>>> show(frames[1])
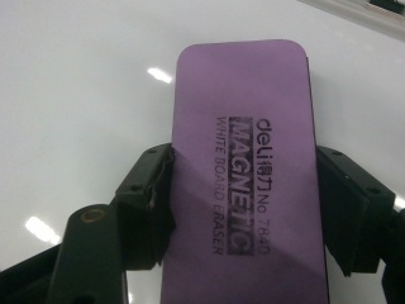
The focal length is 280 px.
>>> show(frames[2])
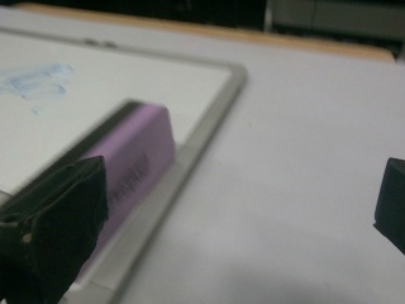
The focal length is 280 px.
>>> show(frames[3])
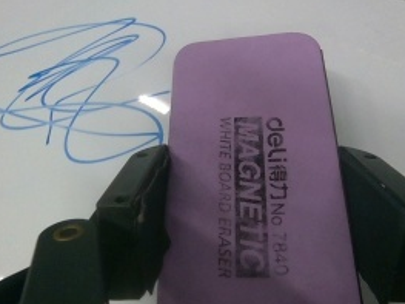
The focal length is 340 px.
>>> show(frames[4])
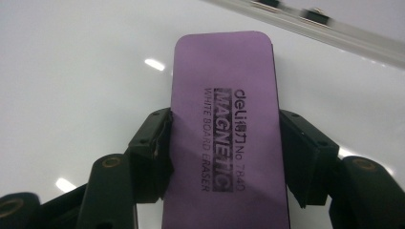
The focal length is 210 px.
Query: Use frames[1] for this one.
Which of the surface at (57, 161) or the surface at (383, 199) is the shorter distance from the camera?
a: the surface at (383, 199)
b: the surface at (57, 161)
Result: a
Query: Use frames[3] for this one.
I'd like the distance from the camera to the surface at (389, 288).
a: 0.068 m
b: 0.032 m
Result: a
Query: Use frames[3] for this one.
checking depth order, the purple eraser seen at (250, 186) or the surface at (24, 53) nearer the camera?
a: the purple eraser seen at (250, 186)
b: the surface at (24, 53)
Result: a
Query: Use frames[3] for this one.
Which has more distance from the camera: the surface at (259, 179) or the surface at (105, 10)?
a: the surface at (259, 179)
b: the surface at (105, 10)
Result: b
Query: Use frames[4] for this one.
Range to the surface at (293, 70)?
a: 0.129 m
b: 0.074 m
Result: a
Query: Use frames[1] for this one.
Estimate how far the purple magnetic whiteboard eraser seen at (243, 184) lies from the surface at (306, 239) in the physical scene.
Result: 0.024 m
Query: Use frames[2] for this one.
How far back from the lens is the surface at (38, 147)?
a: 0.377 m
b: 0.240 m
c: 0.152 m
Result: b
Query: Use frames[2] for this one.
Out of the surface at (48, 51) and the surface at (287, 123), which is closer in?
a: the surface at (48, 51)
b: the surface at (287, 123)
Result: b
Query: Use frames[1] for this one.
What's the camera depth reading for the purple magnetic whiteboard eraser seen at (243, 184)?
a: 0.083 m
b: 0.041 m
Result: a
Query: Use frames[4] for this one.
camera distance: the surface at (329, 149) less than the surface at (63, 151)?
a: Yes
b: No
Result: a
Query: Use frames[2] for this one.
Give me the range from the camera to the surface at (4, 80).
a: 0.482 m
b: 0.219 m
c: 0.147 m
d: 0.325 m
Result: d
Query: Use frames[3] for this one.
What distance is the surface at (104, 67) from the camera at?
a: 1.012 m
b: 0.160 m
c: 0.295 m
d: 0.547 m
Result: b
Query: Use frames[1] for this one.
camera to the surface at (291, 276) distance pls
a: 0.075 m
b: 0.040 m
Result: a
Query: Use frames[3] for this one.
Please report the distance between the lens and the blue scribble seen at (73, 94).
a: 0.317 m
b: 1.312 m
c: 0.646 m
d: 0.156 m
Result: d
